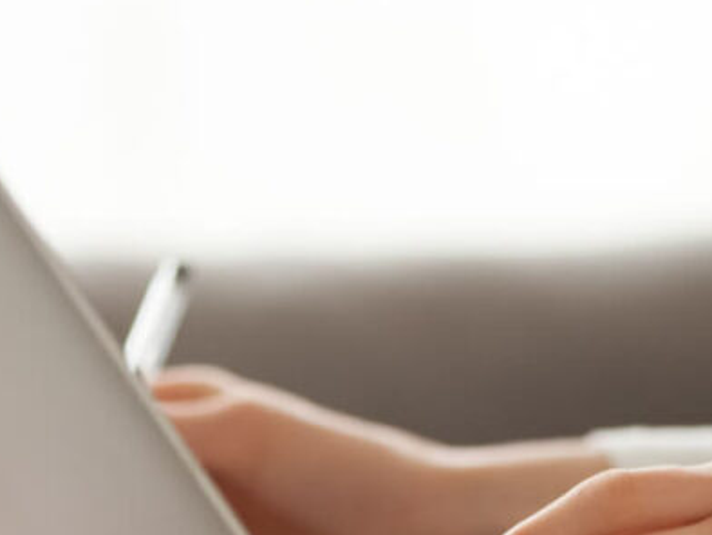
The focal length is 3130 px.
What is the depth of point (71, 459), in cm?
94.0
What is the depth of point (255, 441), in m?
1.46
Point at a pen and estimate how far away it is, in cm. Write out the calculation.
Location: (158, 319)
Endpoints: (138, 376), (178, 259)
Apparent size = √((178 − 138)² + (376 − 259)²) = 124 px
True size ≈ 5.8 cm
Depth = focal length × true size ÷ apparent size = 3130 × 5.8 ÷ 124 = 146.4 cm
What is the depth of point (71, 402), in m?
0.92
